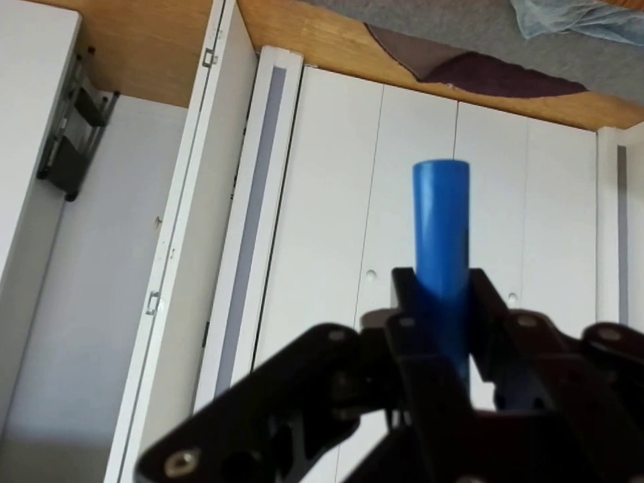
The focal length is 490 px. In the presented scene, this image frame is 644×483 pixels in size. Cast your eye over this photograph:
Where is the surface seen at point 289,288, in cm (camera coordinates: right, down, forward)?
(-13.3, 19.6, 204.3)

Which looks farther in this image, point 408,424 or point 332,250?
point 332,250

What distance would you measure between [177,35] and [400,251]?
138.9 cm

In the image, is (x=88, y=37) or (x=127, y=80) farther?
(x=127, y=80)

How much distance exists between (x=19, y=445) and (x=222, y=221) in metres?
1.325

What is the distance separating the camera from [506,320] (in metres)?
0.124

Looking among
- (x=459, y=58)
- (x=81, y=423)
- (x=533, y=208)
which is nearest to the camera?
(x=459, y=58)

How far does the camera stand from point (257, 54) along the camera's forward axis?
7.395 feet

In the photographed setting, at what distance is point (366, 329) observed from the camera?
0.128m

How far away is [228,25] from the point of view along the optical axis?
5.908ft

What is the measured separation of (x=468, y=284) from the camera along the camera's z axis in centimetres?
14.8

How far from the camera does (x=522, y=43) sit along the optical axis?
1276 mm

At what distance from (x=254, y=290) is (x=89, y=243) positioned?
0.950 metres

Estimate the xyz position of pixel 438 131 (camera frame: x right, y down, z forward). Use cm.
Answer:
(58.8, -55.3, 245.2)

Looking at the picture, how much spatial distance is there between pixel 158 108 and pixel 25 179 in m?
0.815

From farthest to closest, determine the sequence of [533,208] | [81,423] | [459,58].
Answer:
[533,208], [81,423], [459,58]

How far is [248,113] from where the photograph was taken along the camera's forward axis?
2.165 metres

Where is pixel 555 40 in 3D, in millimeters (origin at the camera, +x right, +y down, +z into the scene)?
(611, -527, 1259)

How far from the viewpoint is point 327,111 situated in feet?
7.552

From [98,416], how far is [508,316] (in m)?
2.465

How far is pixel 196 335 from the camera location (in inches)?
70.42

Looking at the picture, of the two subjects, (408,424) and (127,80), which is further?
(127,80)

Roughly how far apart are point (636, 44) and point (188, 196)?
4.305 feet
